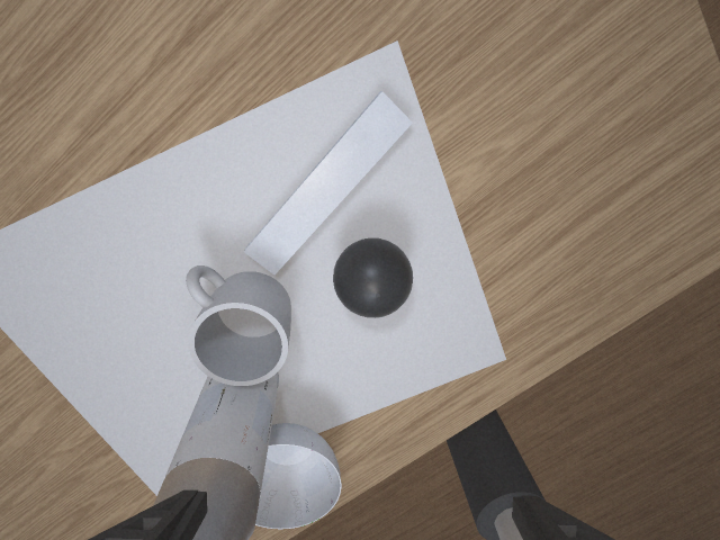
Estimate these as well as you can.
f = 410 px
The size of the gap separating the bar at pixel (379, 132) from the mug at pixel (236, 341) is 0.8cm.
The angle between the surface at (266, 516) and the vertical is 6 degrees.
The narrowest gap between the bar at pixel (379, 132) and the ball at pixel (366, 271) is 2.9cm.
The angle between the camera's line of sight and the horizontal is 67 degrees.
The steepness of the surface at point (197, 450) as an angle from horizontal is 90 degrees.
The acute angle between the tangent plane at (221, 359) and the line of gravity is 1 degree.
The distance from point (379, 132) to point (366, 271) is 10.9cm.
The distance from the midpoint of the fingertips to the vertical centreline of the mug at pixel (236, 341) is 11.9cm.
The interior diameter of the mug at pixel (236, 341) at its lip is 6.7cm.
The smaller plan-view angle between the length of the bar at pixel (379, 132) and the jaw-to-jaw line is 48 degrees.
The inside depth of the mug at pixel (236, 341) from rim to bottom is 6.3cm.
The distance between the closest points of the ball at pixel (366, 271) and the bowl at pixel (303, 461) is 13.7cm.
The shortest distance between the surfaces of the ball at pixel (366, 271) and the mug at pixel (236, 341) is 4.5cm.
